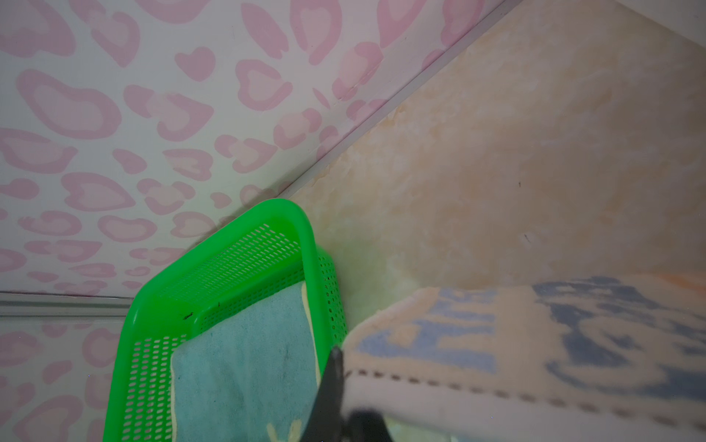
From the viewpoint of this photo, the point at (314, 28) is 0.27 metres away.
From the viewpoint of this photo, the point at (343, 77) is 0.32 metres away.
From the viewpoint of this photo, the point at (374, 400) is 0.07 metres away.
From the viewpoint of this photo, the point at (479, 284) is 0.23 metres away.
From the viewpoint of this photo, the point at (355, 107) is 0.36 metres away.
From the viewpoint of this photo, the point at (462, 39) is 0.32 metres away.
